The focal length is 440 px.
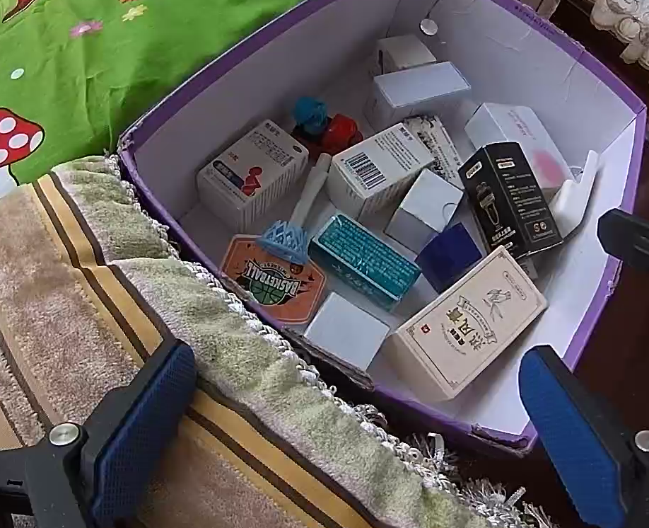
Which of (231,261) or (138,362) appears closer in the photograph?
(138,362)

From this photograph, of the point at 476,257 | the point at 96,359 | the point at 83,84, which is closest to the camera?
the point at 96,359

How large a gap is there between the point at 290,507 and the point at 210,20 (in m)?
0.27

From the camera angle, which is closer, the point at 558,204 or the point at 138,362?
the point at 138,362

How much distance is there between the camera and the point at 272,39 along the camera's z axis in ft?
0.79

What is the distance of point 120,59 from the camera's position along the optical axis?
21.6cm

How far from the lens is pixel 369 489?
0.10m

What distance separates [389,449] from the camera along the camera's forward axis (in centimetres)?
11.7

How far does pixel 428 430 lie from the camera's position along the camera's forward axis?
0.541ft

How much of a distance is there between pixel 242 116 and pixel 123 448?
244 mm

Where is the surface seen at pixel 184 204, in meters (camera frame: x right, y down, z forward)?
(-0.097, -0.040, 0.289)

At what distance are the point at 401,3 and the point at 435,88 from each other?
3.89 inches

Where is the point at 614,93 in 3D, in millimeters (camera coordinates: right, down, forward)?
(238, -137, 282)

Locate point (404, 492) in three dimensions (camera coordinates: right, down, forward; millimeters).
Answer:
(20, 61, 103)

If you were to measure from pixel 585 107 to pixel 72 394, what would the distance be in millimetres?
398

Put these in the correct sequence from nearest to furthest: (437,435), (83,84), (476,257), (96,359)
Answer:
(96,359)
(437,435)
(83,84)
(476,257)

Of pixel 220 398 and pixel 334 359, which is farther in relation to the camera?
pixel 334 359

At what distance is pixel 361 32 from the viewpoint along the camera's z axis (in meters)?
0.33

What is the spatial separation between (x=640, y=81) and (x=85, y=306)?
68.07 inches

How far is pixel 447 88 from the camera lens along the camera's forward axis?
12.99 inches

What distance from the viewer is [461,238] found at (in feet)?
0.90

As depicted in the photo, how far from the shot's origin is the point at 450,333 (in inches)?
9.59

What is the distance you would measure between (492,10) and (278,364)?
339 millimetres
